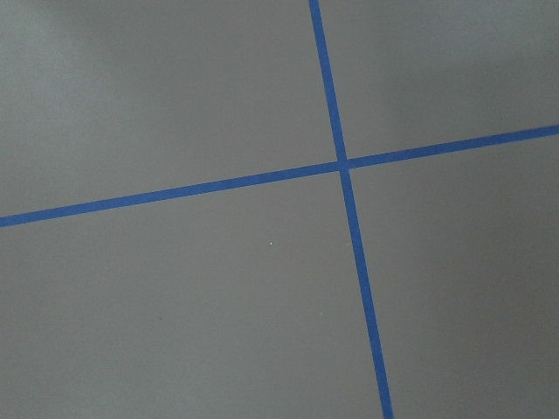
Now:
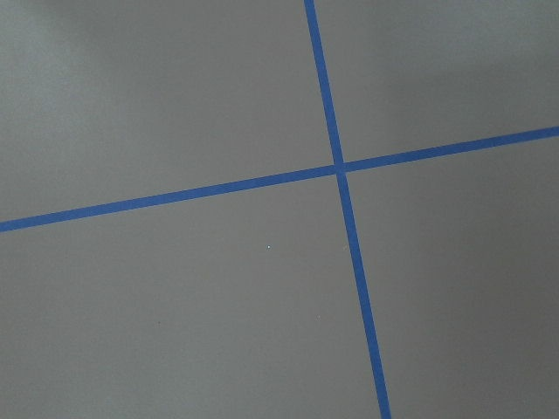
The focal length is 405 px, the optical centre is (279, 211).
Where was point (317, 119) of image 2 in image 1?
[320, 115]
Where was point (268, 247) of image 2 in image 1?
[270, 244]
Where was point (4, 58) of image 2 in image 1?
[5, 51]
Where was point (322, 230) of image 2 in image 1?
[325, 226]
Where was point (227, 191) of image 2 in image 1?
[229, 187]
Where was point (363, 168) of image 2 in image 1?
[366, 164]
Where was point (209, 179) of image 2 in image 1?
[211, 175]
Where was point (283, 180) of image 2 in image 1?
[286, 176]
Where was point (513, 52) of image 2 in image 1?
[517, 50]
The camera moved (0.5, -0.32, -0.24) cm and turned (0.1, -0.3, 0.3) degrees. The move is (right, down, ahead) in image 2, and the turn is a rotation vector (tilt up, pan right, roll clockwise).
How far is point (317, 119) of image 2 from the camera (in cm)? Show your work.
In image 1: (320, 115)
Lens distortion: small
Corrected for the turn = (320, 115) rotated by (-0.1, 0.3, -0.3) degrees = (322, 115)
Disparity in x = 322 - 317 = 5 px, too small to triangulate
Depth by eye ≈ 43.1 cm
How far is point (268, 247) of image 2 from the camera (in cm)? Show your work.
In image 1: (270, 244)
Lens distortion: small
Corrected for the turn = (270, 244) rotated by (-0.1, 0.3, -0.3) degrees = (272, 245)
Disparity in x = 272 - 268 = 4 px, too small to triangulate
Depth by eye ≈ 42.4 cm
